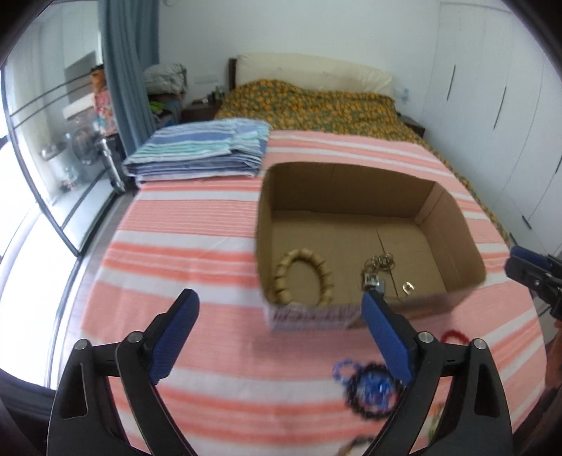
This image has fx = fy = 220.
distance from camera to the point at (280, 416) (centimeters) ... 16
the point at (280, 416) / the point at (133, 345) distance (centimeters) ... 19
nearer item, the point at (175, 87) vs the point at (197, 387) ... point at (197, 387)
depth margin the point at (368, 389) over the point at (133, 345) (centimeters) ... 11
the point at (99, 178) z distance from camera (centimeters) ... 138
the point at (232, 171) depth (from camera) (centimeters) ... 42
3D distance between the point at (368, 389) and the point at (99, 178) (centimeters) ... 217
